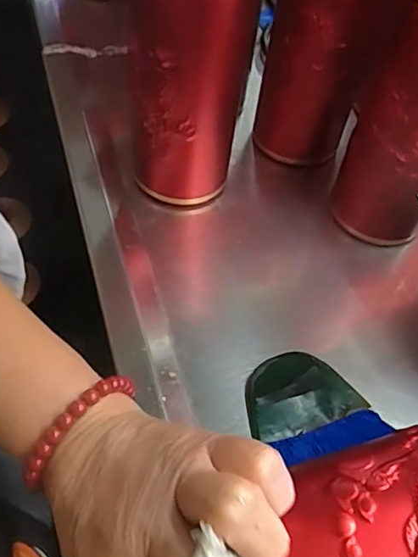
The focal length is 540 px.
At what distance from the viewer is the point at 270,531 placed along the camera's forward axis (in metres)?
0.17

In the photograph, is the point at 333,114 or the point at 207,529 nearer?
the point at 207,529

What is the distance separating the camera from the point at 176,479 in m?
0.19

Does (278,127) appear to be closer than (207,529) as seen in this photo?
No

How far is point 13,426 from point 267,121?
1.232ft

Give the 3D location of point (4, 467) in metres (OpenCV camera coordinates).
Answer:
(-0.160, 0.148, 0.401)

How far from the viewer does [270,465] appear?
186 mm

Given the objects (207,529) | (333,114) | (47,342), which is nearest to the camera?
(207,529)

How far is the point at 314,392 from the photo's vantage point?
14.21 inches

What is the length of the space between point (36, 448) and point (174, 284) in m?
0.35

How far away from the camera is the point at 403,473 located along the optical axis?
20.8 cm

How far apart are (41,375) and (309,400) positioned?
189 mm

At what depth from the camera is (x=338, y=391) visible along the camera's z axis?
366 millimetres

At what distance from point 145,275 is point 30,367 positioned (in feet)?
1.05

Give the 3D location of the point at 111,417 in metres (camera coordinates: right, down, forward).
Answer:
(-0.045, 0.064, 0.238)

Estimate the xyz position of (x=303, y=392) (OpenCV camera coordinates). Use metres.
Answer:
(0.064, 0.079, 0.360)

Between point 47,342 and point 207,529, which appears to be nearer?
point 207,529

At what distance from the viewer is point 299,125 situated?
0.50 metres

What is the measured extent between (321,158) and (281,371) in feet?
0.75

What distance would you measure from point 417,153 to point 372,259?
118 mm

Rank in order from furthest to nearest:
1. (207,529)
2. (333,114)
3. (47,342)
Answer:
(333,114), (47,342), (207,529)

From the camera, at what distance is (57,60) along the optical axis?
1.934ft

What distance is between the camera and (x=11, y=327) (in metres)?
0.25
